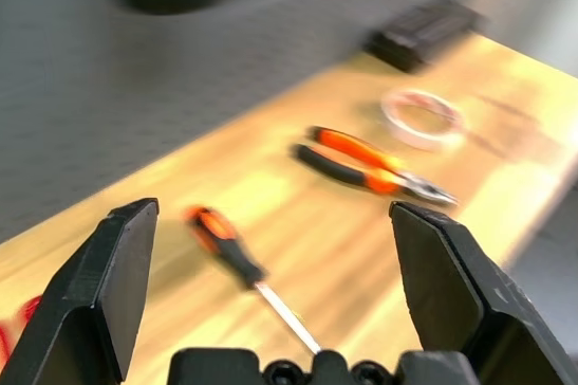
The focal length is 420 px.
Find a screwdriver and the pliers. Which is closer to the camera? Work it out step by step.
Screwdriver: at (215, 233), depth ~ 33.4 cm
Pliers: at (388, 180), depth ~ 39.2 cm
Depths: 33.4 < 39.2
Answer: screwdriver
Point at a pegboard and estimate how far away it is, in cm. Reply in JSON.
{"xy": [63, 90], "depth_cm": 29.6}
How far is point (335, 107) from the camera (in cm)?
49.1
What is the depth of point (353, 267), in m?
0.345
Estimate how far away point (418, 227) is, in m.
0.105
